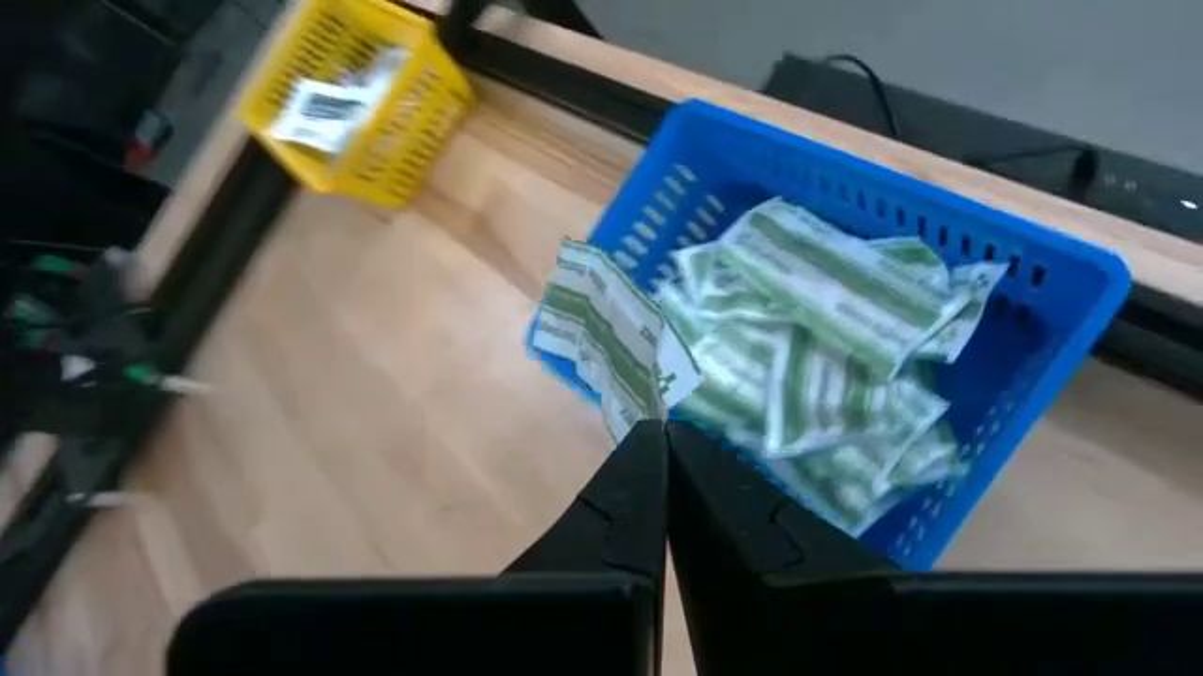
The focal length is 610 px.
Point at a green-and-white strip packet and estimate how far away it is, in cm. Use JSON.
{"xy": [871, 310], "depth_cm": 19.4}
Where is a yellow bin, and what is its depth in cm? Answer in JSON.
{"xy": [344, 29], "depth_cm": 42.6}
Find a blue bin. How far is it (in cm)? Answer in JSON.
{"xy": [724, 160], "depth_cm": 24.0}
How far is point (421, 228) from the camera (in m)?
0.373
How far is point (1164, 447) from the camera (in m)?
0.176
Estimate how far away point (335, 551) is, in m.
0.335
